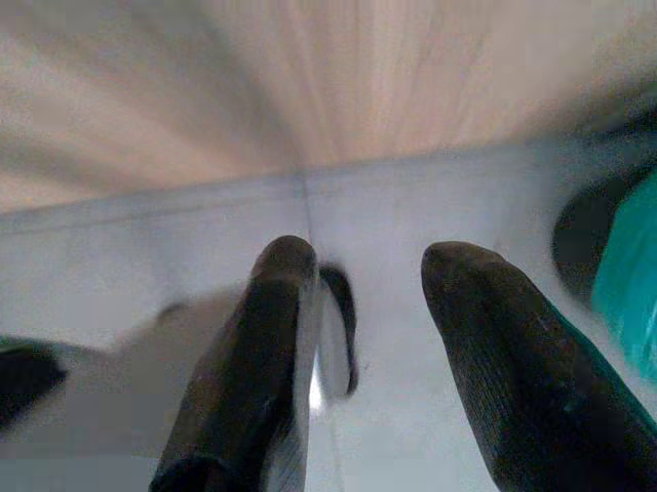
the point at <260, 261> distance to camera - 0.087 m
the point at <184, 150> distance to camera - 0.438 m
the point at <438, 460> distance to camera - 0.600 m
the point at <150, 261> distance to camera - 0.638 m
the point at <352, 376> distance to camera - 0.612 m
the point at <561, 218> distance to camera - 0.575 m
